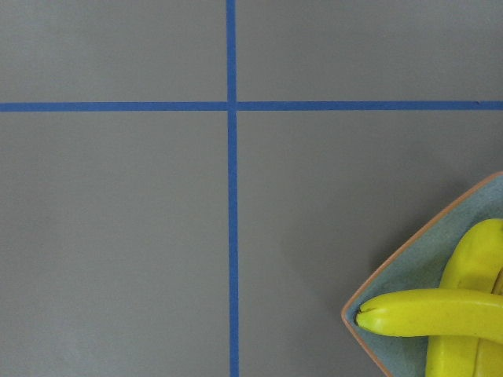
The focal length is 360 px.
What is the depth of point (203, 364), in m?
0.412
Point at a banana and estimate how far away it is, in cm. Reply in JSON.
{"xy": [438, 310], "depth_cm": 32.5}
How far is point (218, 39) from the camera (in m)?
0.416
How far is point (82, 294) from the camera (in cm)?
41.4
